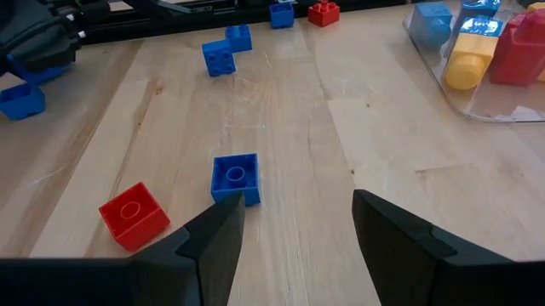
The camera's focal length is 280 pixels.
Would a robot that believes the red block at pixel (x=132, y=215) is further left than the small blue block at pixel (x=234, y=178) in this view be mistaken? No
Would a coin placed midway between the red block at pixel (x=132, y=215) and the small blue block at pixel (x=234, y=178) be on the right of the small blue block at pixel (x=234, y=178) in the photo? No
